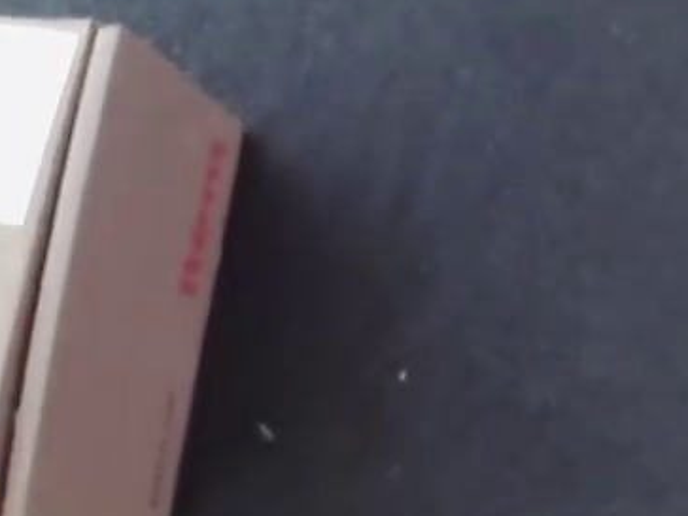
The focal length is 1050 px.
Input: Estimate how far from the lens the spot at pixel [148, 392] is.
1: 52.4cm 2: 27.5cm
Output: 2
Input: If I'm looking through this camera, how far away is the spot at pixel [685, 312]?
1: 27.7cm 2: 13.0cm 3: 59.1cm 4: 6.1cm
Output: 1
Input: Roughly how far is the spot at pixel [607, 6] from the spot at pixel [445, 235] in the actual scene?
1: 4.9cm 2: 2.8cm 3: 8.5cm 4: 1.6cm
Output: 3
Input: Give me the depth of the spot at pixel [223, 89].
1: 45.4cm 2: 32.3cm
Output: 2
